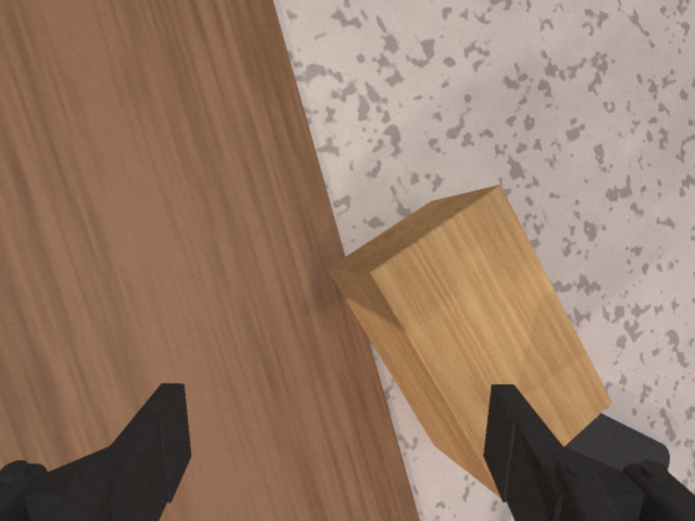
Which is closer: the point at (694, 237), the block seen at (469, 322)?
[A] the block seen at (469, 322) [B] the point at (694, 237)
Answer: A
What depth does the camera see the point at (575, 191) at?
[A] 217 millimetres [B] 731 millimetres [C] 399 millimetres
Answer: A
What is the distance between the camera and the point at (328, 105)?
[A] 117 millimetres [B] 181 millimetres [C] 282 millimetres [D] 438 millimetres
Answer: B
